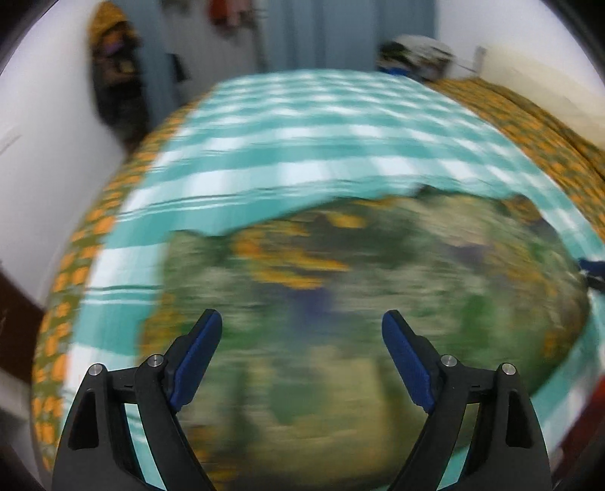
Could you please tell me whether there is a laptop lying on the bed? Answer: No, there is no laptop on the bed.
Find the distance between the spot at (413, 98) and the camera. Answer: 79.3 cm
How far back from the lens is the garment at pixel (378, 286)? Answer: 20.9 cm
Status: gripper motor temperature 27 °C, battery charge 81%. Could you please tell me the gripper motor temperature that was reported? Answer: The reported gripper motor temperature is 27 °C.
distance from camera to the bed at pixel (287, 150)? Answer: 43.5 cm
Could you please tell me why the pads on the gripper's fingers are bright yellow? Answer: They aren't yellow; they're dark blue.
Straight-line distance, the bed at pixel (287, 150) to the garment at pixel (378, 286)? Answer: 33.9 cm
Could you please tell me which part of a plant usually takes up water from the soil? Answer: The roots.
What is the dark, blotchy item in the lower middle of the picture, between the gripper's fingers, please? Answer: It is a piece of fabric with a mottled green, brown and orange pattern.
